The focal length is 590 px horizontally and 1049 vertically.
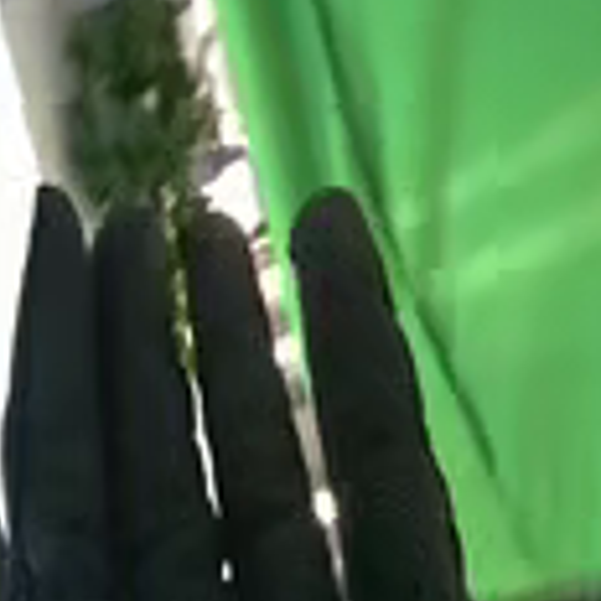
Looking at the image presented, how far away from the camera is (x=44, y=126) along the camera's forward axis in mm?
2802

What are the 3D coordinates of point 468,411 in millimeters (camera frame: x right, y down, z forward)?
(414, 157, 1484)

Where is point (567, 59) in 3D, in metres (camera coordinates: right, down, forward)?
(0.566, -0.288, 1.308)

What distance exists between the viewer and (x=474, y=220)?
1412mm

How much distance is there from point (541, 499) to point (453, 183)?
1.615 ft

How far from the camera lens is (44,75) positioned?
2.814 metres

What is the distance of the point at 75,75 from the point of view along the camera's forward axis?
2979 millimetres

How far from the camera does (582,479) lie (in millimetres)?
1440

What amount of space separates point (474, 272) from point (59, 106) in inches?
88.12

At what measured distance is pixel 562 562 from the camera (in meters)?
1.486

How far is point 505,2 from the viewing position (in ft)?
4.327

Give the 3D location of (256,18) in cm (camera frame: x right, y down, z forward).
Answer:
(-11.5, -40.2, 150.0)

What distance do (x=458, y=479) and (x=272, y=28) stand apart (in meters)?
0.803

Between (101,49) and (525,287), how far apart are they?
7.969ft

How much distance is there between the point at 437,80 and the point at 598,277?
1.424 feet

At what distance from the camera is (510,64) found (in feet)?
4.391

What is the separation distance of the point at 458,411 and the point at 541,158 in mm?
389

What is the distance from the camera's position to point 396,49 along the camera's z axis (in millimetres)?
1400
